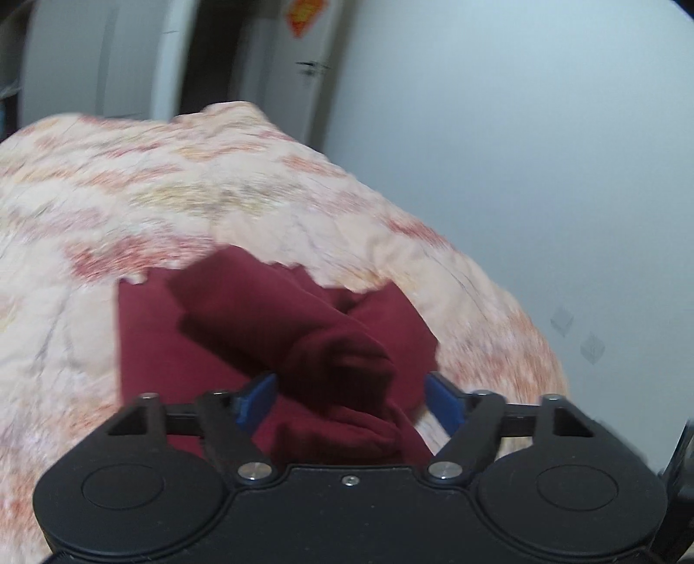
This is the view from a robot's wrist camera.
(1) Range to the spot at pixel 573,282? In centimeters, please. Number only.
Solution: 112.1
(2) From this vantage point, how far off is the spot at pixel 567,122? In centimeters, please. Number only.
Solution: 98.0
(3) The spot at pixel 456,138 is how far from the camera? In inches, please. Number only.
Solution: 59.0
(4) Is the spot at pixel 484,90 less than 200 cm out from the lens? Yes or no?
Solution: Yes.
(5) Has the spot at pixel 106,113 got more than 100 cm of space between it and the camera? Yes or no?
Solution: Yes.
